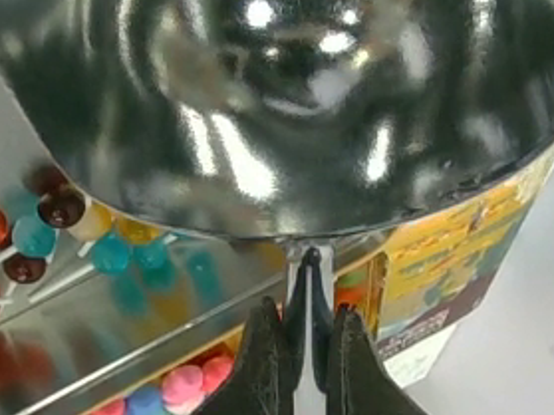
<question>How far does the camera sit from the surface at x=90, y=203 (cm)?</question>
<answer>26.7 centimetres</answer>
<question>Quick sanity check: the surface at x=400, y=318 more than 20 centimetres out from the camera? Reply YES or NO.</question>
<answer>YES</answer>
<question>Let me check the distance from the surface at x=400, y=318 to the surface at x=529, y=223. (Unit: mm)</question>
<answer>129 millimetres</answer>
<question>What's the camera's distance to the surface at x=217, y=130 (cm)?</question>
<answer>10.6 centimetres</answer>
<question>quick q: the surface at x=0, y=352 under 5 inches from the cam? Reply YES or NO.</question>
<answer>NO</answer>
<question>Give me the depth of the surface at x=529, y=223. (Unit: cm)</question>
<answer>53.2 centimetres</answer>
